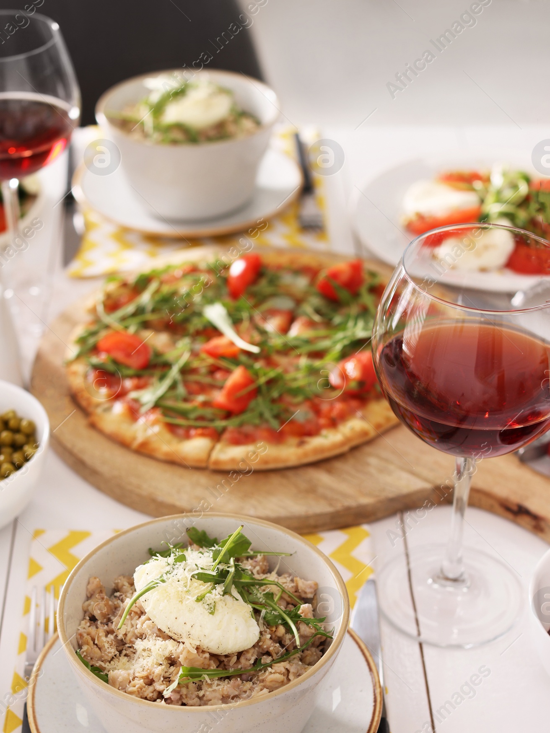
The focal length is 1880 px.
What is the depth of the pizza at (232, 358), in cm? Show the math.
Opposite edges: (67, 362), (373, 365)
True size parallel to the image plane ≈ 18.4 cm
Size in pixels = √((373 - 67)² + (365 - 362)²) = 306 px
Distance = focal length · true size / size in pixels = 1880 · 18.4 / 306 = 113.0 cm
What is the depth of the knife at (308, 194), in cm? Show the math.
Opposite edges: (295, 134), (316, 230)
True size parallel to the image plane ≈ 6.8 cm
Size in pixels = √((316 - 295)² + (230 - 134)²) = 98 px
Distance = focal length · true size / size in pixels = 1880 · 6.8 / 98 = 130.4 cm
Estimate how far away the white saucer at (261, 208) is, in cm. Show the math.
Opposite edges: (76, 198), (301, 179)
True size parallel to the image plane ≈ 15.6 cm
Size in pixels = √((301 - 76)² + (198 - 179)²) = 226 px
Distance = focal length · true size / size in pixels = 1880 · 15.6 / 226 = 129.8 cm
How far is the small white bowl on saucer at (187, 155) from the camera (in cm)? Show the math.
Opposite edges: (96, 115), (278, 115)
True size parallel to the image plane ≈ 12.1 cm
Size in pixels = 278 - 96 = 182 px
Distance = focal length · true size / size in pixels = 1880 · 12.1 / 182 = 125.0 cm
